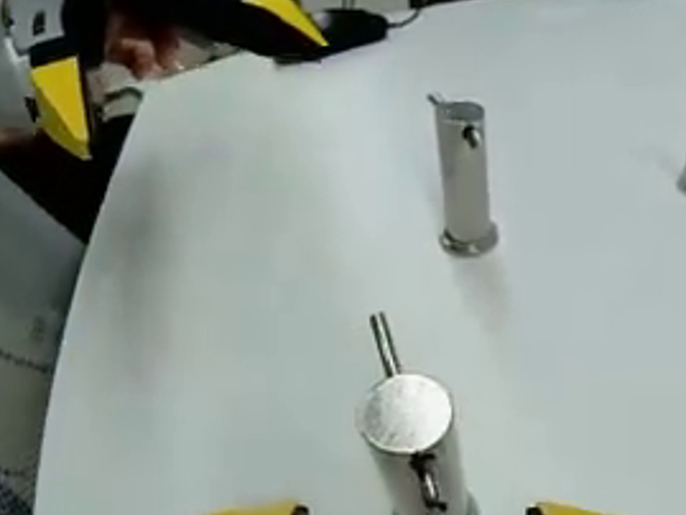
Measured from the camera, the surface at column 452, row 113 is 197 millimetres away.
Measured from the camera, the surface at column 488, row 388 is 177 millimetres away.
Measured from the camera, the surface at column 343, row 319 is 217 millimetres away.
